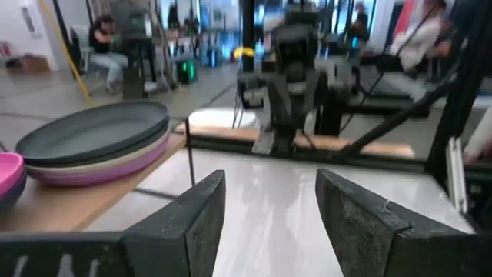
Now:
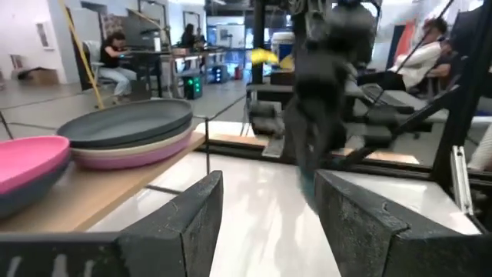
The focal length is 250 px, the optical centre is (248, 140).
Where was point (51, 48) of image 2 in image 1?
[38, 33]
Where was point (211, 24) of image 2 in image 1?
[204, 4]
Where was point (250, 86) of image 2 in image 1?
[240, 76]
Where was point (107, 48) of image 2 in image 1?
[96, 33]
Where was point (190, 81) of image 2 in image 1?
[184, 66]
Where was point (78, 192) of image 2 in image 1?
[41, 214]
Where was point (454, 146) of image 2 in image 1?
[451, 138]
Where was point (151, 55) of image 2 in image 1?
[142, 40]
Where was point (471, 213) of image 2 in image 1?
[465, 210]
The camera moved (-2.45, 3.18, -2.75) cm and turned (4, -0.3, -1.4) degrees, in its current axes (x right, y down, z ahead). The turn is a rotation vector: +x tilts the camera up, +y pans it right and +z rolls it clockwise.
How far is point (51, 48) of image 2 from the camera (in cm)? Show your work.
Match in image 1: (38, 33)
Lens distortion: small
Corrected for the turn = (38, 33) rotated by (-4, 0.3, 1.4) degrees = (48, 49)
Parallax in x = 48 − 51 = -3 px, too small to triangulate
Depth ≈ 493.4 cm
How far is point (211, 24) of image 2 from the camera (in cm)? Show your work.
Match in image 1: (204, 4)
Lens distortion: small
Corrected for the turn = (204, 4) rotated by (-4, 0.3, 1.4) degrees = (210, 25)
Parallax in x = 210 − 211 = -1 px, too small to triangulate
Depth ≈ 505.5 cm
